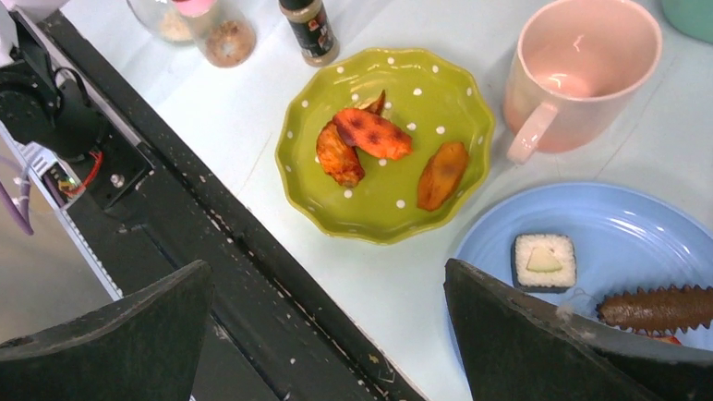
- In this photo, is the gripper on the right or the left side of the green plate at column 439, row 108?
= left
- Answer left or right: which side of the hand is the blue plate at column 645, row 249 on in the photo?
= right
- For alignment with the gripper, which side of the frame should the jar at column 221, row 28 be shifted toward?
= right
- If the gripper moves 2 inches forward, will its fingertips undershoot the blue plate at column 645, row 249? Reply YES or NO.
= YES
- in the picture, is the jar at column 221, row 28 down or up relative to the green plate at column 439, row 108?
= up
